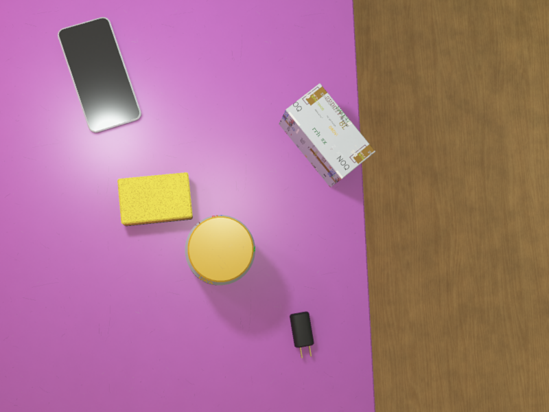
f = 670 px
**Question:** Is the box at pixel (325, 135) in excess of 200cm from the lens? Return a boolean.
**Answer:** False

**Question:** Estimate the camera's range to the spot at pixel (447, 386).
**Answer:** About 182.3cm from the camera.

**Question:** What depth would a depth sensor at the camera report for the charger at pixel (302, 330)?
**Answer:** Its depth is about 91.9cm.

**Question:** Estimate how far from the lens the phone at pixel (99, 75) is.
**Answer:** The camera is 93.9cm from the phone at pixel (99, 75).

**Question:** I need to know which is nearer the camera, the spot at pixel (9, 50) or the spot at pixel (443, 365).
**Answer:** The nearer one is the spot at pixel (9, 50).

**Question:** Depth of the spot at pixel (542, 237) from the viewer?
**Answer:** Maybe 190.4cm.

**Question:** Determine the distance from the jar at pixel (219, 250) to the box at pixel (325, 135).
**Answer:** It's about 21.0cm.

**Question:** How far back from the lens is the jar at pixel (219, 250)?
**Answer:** It's about 82.9cm away.

